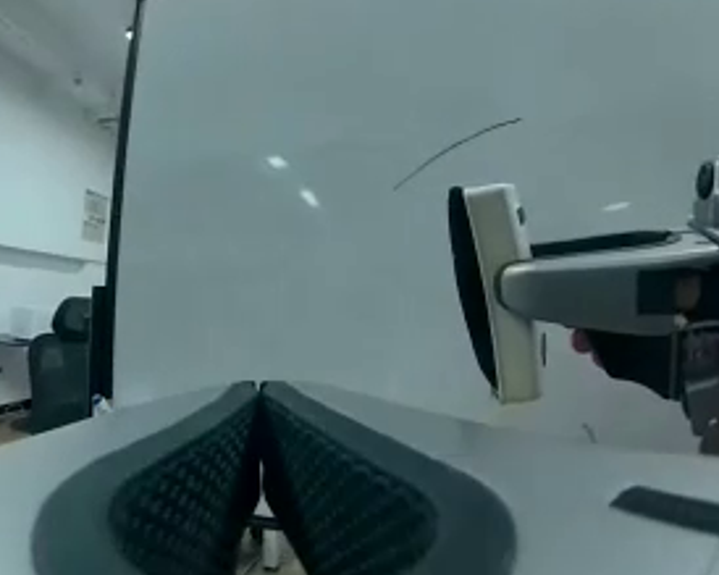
What's the depth of the spot at column 45, row 11 in this frame in m? A rough figure will do.

about 1.95 metres

Which is at a greater distance from the camera, the spot at column 586, row 324 or the spot at column 481, row 137?

the spot at column 481, row 137

So how far away from us is the spot at column 570, row 221 in this picture in m? A rough figure will do.

about 0.57 metres

From this vantage point, how far off is the spot at column 560, row 208 in m? A rough figure will do.

about 0.57 metres

camera to the spot at column 245, row 82 distance pls
Measure in m. A rough figure will do.

about 0.58 metres

